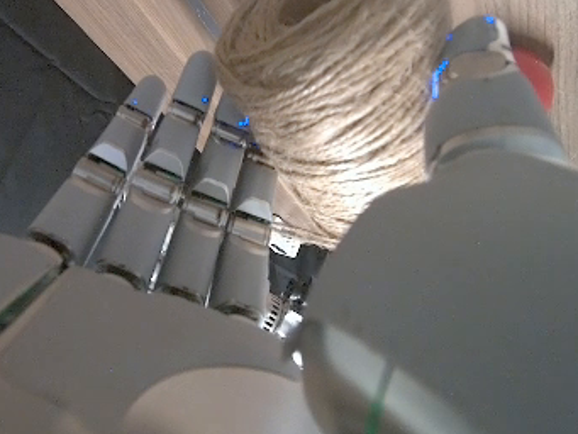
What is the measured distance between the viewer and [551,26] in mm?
349

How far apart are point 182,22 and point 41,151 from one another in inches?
11.33

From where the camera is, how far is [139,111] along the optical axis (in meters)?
0.128

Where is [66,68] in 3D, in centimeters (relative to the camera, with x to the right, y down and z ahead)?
(-35.5, -22.2, 53.7)

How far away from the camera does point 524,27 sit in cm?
35.6

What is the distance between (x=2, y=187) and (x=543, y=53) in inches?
25.39

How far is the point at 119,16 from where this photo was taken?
19.70 inches

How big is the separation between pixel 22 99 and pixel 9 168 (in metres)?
0.100

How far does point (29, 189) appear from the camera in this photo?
51.0 cm

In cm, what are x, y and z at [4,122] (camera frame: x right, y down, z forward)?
(-41.7, -12.9, 47.3)

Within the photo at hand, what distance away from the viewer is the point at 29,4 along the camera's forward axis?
1.586ft

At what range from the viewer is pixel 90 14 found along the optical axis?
0.517 m

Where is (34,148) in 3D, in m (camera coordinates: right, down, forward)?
(-0.392, -0.099, 0.510)

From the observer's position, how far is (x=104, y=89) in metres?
0.594

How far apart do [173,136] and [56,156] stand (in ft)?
1.748

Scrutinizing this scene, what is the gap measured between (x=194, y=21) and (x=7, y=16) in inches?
11.18

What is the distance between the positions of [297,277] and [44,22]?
828 millimetres

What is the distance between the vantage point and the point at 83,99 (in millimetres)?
565
